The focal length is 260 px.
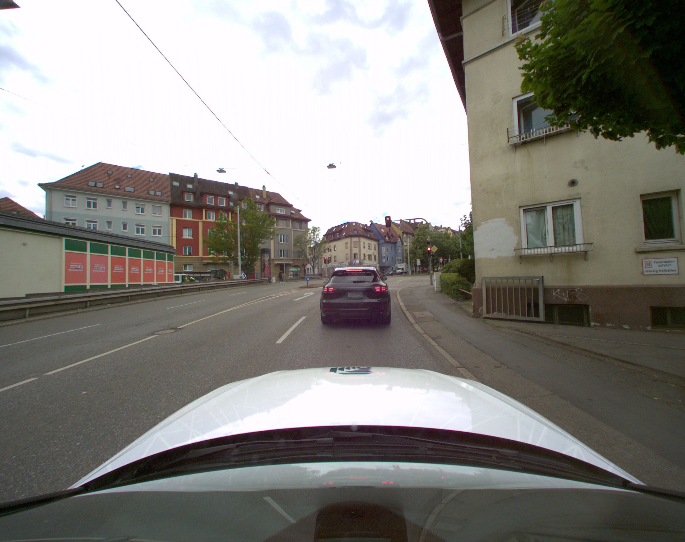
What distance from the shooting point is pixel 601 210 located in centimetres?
595

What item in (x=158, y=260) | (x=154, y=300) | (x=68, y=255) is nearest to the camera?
(x=68, y=255)

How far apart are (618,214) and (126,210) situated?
5452 cm

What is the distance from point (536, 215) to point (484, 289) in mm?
2332

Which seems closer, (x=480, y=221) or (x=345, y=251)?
(x=480, y=221)

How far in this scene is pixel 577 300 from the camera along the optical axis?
6.08 m

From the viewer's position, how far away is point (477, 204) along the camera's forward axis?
7.43 meters

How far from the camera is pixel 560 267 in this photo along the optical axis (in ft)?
20.8

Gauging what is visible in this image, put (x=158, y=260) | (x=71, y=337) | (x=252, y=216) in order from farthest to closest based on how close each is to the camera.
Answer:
(x=252, y=216), (x=158, y=260), (x=71, y=337)

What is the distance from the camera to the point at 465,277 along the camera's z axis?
33.7 feet

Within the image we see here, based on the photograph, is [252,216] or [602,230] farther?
[252,216]

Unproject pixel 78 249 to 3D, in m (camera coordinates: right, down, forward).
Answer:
(-13.39, -1.00, 12.79)

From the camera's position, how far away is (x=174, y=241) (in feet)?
145

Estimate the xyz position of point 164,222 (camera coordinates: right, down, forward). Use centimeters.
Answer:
(-3102, -781, 4352)

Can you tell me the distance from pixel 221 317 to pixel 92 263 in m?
10.5

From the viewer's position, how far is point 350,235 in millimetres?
70025

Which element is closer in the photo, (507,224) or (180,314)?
(507,224)

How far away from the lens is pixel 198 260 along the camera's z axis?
4635cm

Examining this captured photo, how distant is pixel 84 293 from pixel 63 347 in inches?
307

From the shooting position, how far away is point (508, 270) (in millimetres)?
6965

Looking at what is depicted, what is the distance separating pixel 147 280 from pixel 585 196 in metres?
22.3

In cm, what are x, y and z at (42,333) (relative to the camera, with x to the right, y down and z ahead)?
(-835, 173, 703)

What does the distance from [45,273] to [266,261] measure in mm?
24171
